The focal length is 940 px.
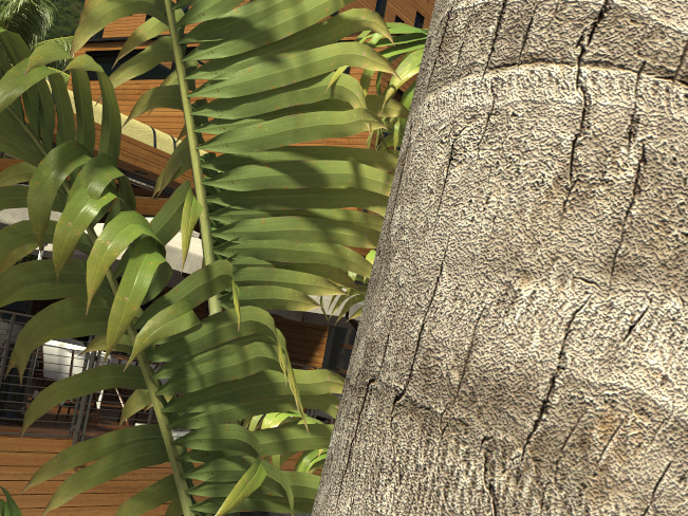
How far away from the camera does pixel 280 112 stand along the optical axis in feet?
6.96

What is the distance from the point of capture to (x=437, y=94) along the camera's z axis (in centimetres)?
68

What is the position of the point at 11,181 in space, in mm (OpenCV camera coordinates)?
(-779, -178, 2243)

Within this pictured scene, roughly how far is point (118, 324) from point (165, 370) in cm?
36

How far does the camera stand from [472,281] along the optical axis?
0.58 meters

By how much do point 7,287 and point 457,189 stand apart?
1.72 meters

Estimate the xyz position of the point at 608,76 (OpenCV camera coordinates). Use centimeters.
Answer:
(16, -11, 57)

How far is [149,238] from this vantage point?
1.77 m

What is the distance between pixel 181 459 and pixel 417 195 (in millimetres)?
1512

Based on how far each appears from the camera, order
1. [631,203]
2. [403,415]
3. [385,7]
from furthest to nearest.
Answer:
1. [385,7]
2. [403,415]
3. [631,203]

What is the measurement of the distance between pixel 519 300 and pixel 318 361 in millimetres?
15568

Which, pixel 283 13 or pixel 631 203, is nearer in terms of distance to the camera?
pixel 631 203

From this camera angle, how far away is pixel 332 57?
2045mm

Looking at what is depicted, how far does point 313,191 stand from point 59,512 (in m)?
6.88

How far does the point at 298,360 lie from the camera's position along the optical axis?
16260 mm

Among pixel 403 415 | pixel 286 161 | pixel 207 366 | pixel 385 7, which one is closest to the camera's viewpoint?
pixel 403 415

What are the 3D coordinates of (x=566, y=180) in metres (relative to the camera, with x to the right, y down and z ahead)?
(0.14, -0.05, 0.57)

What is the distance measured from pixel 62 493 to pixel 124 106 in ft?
60.5

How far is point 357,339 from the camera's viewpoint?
701 millimetres

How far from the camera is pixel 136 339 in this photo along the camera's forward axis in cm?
162

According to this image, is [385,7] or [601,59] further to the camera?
[385,7]

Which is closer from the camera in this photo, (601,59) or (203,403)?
(601,59)

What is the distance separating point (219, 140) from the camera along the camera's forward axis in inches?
82.1
